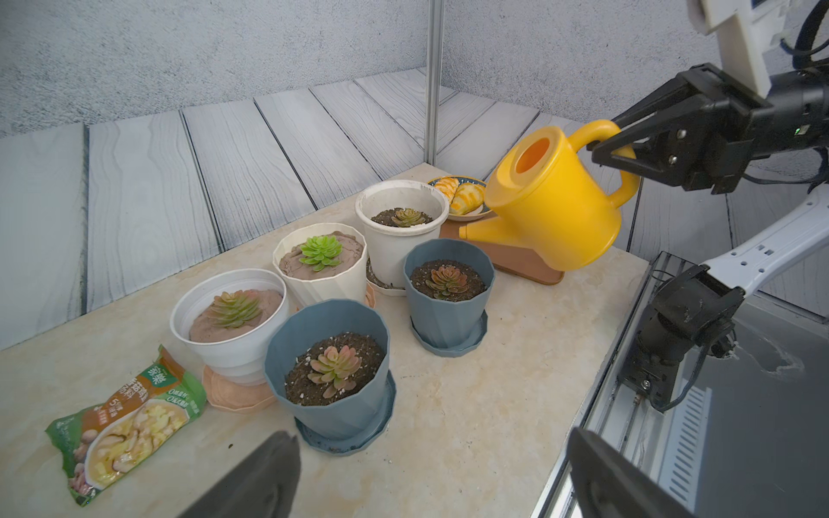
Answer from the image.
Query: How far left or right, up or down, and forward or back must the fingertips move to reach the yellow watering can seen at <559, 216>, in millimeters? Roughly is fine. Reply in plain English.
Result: 132 mm to the right, 7 mm up and 214 mm forward from the fingertips.
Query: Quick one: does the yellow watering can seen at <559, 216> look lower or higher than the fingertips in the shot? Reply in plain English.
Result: In the shot, the yellow watering can seen at <559, 216> appears higher than the fingertips.
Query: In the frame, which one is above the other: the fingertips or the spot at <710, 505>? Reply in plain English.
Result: The fingertips appear above the spot at <710, 505> in the frame.
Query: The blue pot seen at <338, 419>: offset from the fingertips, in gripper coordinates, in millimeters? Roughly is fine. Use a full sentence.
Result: Move 92 mm to the left, 182 mm down and 150 mm forward.
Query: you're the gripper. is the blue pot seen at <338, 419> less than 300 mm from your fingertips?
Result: Yes
